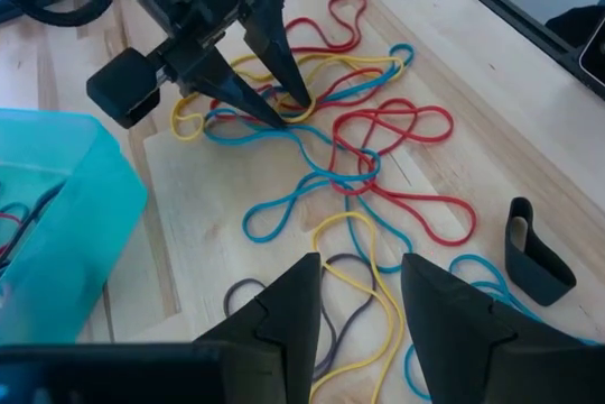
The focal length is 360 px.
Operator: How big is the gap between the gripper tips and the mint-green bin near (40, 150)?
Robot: 28.1 cm
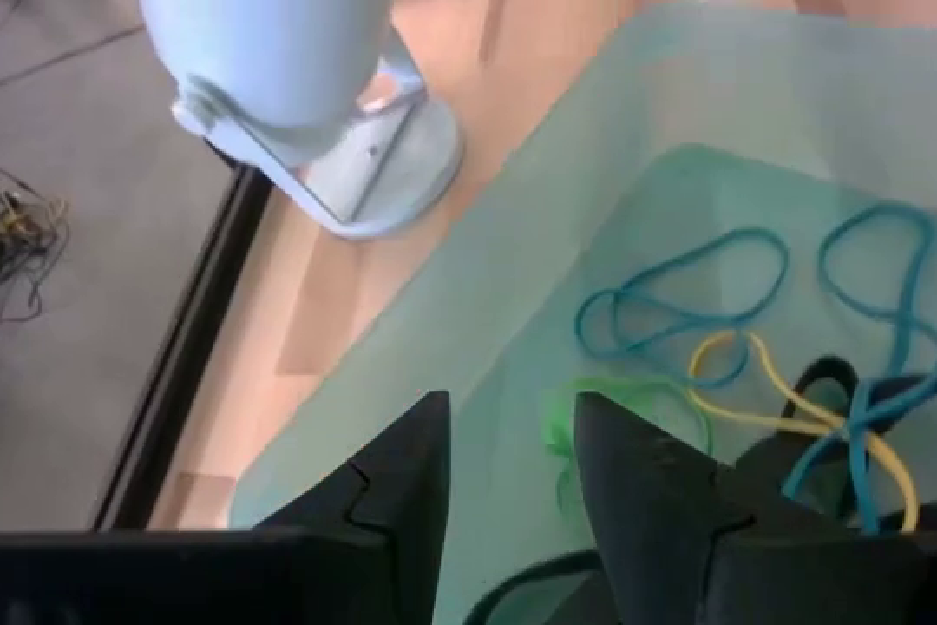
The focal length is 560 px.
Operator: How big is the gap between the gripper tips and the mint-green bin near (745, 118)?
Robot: 21.5 cm
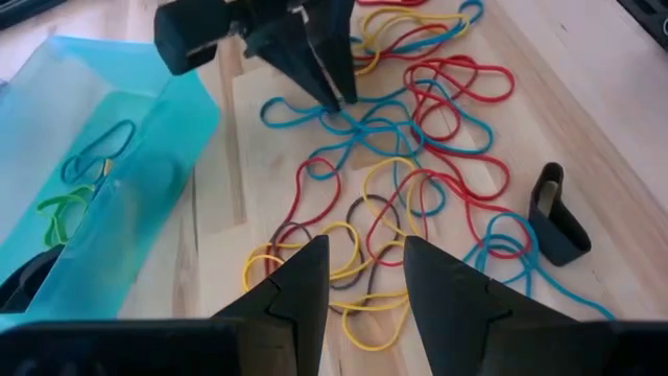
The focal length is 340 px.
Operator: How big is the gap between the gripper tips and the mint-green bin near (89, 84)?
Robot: 40.6 cm
